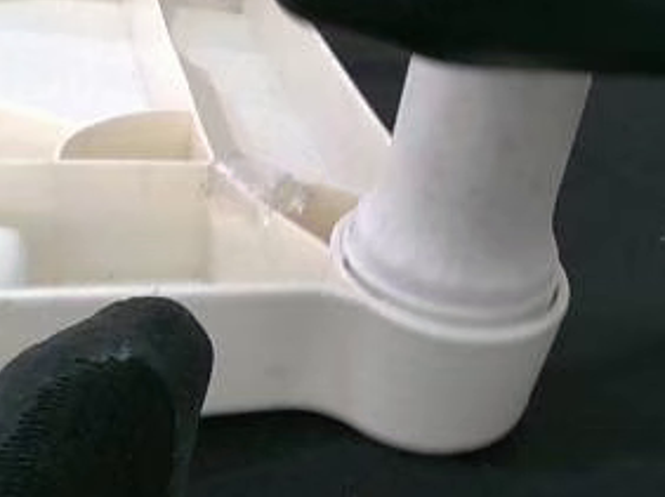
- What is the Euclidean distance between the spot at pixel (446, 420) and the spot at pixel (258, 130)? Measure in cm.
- They're about 16 cm apart.
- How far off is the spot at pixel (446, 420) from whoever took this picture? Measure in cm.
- Approximately 23 cm.
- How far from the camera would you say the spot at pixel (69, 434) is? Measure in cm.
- It's roughly 8 cm from the lens.
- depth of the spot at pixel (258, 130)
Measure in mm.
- The camera is 350 mm from the spot at pixel (258, 130).
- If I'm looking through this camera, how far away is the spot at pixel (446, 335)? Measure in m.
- Somewhere near 0.22 m.
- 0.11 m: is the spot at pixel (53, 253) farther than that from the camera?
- Yes
